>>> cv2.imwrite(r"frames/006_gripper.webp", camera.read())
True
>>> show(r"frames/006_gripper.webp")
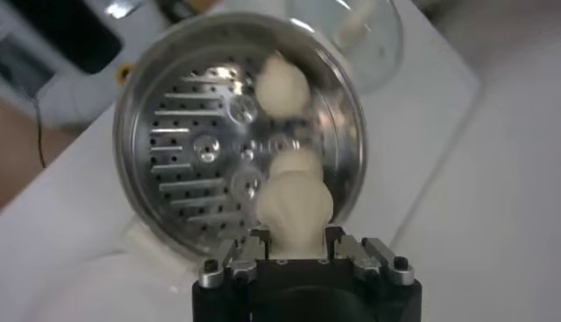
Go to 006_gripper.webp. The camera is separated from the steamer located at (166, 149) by 14.6 in.
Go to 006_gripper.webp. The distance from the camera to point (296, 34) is 14.1 in.
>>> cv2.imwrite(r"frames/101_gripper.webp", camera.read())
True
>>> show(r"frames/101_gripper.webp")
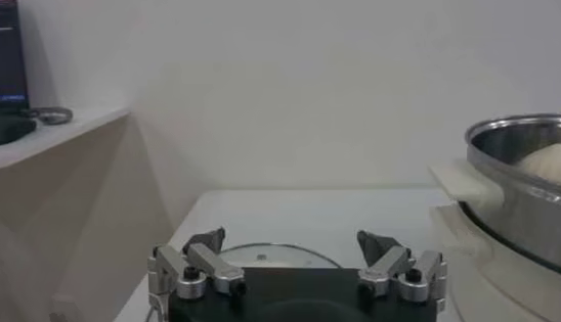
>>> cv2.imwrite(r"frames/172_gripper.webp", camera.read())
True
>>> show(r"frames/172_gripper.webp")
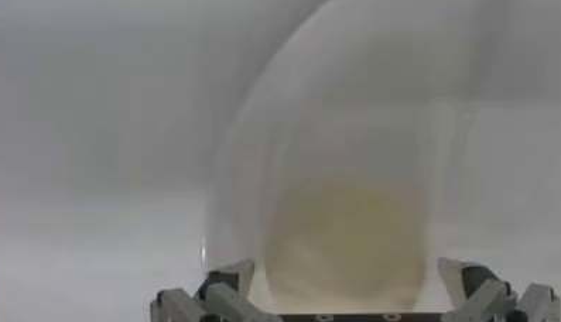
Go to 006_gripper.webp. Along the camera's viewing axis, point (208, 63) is 15.5 in out.
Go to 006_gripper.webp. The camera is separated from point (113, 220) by 18.6 in.
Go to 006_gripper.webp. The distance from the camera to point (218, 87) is 15.6 in.
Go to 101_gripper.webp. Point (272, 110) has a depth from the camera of 29.1 in.
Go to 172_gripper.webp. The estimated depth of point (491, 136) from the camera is 8.8 in.
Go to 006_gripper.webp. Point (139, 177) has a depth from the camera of 13.5 in.
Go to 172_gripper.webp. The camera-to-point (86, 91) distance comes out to 9.6 in.
